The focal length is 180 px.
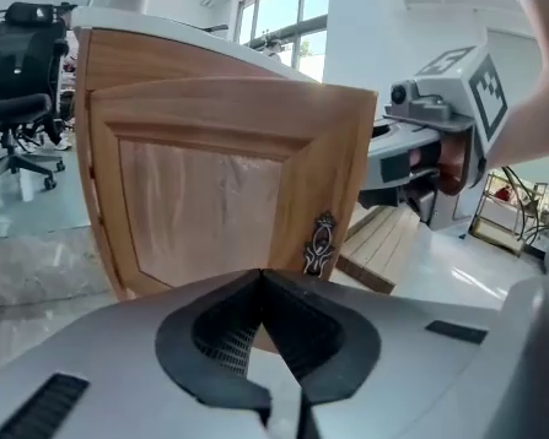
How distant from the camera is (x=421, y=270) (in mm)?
1046

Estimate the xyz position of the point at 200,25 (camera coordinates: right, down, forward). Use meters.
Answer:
(-2.164, -5.871, 3.523)

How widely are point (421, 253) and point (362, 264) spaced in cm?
66.3

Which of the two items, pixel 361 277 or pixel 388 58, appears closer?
pixel 361 277

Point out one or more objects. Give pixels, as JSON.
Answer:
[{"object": "dark ornamental handle", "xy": [319, 245]}, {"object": "cabinet door", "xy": [224, 187]}]

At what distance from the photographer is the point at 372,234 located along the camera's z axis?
1.22 metres

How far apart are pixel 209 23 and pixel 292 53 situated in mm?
3868

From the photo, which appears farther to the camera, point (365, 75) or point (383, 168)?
point (365, 75)

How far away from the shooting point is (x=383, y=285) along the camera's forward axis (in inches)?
33.54

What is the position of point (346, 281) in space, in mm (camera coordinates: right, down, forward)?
(355, 311, 902)

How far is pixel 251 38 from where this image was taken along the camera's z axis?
3.31 m

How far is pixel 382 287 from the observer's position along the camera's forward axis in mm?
853

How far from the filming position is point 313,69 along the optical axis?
263.6cm

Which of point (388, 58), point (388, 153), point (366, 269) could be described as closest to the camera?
point (388, 153)

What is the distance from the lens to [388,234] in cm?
124.8

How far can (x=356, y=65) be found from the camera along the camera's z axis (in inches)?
78.63

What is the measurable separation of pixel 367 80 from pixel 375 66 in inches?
8.53

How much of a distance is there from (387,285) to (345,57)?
2.97 m
